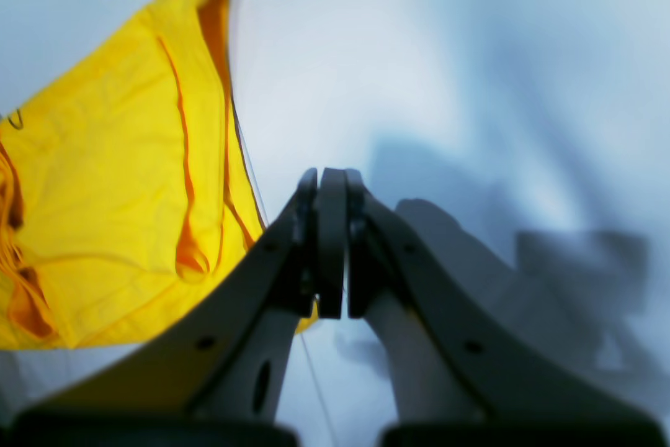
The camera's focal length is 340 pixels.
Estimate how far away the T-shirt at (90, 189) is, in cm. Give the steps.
Real size: about 20.8 cm
Opposite edges: (71, 70), (115, 344)
Apparent size = sqrt((115 - 71)^2 + (344 - 70)^2) = 278 px
Depth = focal length * real size / apparent size = 340 * 20.8 / 278 = 25.4 cm
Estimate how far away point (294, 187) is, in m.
0.190
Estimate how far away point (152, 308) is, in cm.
24.4
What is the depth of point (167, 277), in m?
0.233
